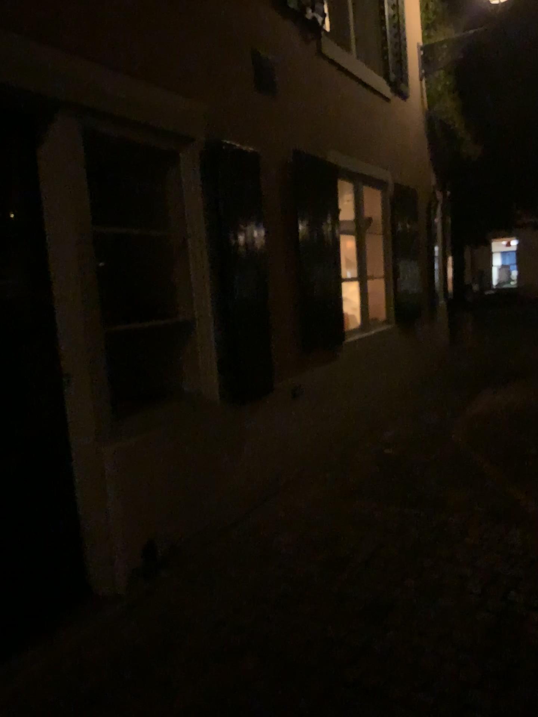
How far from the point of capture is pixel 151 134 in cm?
313

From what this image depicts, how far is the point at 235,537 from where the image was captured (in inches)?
134

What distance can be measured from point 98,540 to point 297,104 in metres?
3.43

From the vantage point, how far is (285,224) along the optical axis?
4312mm

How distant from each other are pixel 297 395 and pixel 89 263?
2.06m

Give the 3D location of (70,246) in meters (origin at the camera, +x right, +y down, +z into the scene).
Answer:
(-0.88, -0.47, 2.70)

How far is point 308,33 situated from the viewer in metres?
4.91

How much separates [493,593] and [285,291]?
2.36m

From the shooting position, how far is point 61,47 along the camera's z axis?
255 cm

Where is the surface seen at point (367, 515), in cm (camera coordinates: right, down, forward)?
(59, 98, 359)

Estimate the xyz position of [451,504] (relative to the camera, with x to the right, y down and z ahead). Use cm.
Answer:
(111, 93, 367)

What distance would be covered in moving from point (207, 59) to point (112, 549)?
272cm

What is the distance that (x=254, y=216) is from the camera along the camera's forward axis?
3.63 meters

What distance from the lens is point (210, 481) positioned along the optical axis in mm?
3441

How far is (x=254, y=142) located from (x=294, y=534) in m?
2.48

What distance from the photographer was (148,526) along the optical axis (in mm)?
2955

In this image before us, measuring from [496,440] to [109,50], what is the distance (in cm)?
379

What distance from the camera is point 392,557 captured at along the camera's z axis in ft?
10.1
